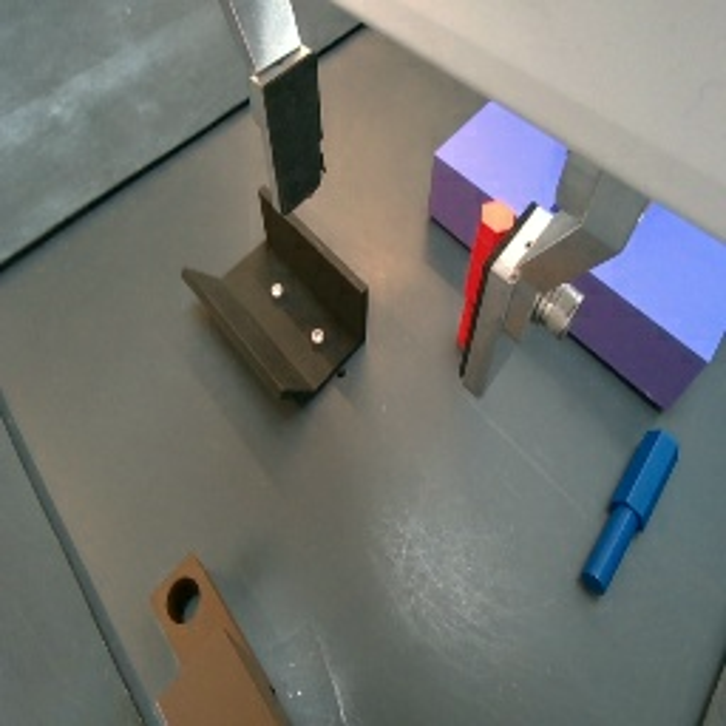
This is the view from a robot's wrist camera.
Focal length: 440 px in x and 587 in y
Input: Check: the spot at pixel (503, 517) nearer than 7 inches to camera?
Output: No.
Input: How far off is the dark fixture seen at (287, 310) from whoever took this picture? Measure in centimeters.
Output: I'd estimate 36.4 centimeters.
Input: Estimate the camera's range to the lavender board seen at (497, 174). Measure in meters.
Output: Depth: 0.364 meters.
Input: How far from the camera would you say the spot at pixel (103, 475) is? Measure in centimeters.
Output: Roughly 31.2 centimeters.
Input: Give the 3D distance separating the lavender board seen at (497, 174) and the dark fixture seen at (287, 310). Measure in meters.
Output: Best guess: 0.193 meters.
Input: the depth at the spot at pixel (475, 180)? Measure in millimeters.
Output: The spot at pixel (475, 180) sits about 361 millimeters away.
